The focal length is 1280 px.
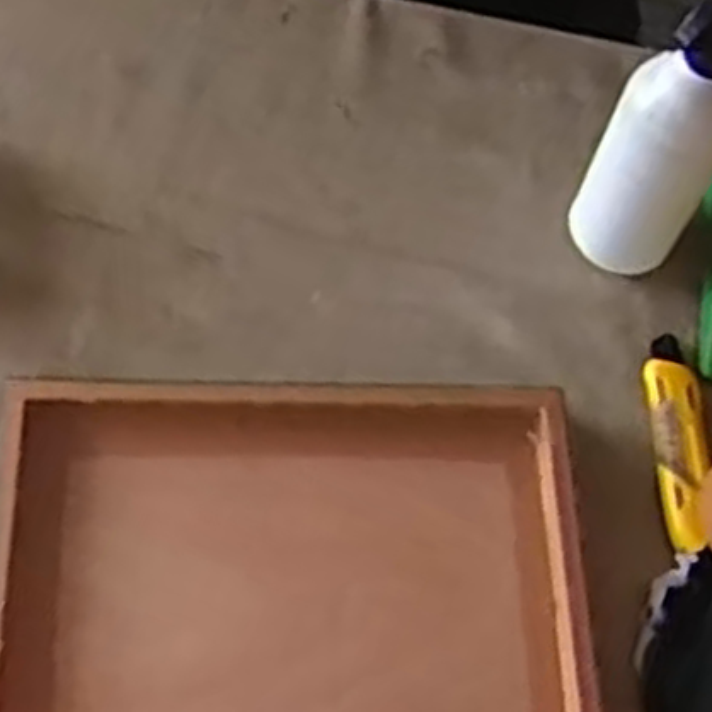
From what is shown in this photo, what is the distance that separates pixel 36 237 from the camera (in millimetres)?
800

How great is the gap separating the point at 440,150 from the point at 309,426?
229 mm

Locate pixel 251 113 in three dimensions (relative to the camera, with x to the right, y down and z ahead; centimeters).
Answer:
(-7.0, -16.3, 85.4)

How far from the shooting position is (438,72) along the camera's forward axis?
883 mm

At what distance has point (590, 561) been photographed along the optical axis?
0.770 m

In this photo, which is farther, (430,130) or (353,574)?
(430,130)

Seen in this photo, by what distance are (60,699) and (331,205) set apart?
13.79 inches

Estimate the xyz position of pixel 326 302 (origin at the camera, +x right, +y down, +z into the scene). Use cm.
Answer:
(-1.9, -3.4, 79.6)

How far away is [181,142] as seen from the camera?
84.0 cm

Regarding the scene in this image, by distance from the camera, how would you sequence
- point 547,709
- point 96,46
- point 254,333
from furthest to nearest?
point 96,46, point 254,333, point 547,709

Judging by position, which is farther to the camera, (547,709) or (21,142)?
(21,142)

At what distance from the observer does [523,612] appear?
71.4 cm

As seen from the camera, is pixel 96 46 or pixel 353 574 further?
pixel 96 46

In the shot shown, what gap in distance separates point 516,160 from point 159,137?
0.239 meters

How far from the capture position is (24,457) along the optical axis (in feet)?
2.296

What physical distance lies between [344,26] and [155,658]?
18.12 inches

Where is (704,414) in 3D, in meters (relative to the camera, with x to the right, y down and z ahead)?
(0.213, 0.036, 0.777)

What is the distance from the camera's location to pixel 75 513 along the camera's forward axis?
697mm

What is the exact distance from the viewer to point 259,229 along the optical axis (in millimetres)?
816

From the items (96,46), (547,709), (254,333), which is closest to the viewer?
(547,709)

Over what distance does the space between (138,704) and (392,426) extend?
0.208 meters

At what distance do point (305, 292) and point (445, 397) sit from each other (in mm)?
119

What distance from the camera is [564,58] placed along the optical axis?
2.999 feet
